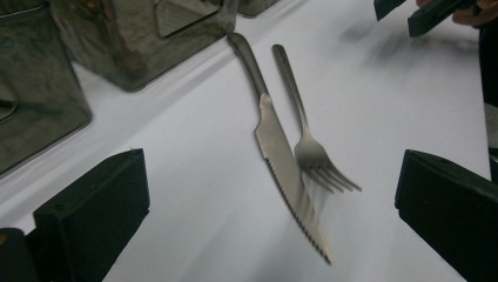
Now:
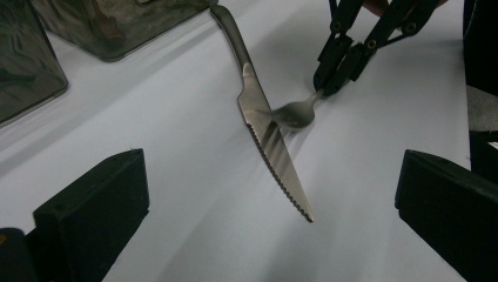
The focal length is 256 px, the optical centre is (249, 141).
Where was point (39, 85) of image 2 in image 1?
[66, 118]
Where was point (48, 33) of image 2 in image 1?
[74, 63]
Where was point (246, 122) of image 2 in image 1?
[263, 157]
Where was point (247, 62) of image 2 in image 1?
[264, 93]
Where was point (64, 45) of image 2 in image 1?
[88, 75]
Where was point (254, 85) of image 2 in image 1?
[271, 116]
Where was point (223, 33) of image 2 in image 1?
[240, 61]
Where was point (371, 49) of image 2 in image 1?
moved
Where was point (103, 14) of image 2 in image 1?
[128, 49]
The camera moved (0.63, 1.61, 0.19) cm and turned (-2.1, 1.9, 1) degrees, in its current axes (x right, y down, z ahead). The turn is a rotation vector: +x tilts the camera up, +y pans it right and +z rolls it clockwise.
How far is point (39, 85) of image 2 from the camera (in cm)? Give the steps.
Match in image 1: (66, 118)
Lens distortion: small
With the camera's turn undone = (66, 118) rotated by (2.1, -1.9, -1) degrees = (52, 111)
Disparity in y = 111 - 85 = 26 px
Pixels from centre = 111 - 141 = -30 px
Depth = (focal length * move down - pixels from centre * move ahead) / disparity = (256 * 1.61 - (-30) * 0.19) / 26 = (412.16 - (-5.7)) / 26 = 417.86 / 26 = 16.1 cm
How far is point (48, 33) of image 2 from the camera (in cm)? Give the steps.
Match in image 1: (74, 63)
Lens distortion: small
With the camera's turn undone = (74, 63) rotated by (2.1, -1.9, -1) degrees = (58, 54)
Disparity in y = 54 - 33 = 21 px
Pixels from centre = 54 - 141 = -87 px
Depth = (focal length * move down - pixels from centre * move ahead) / disparity = (256 * 1.61 - (-87) * 0.19) / 21 = (412.16 - (-16.53)) / 21 = 428.69 / 21 = 20.4 cm
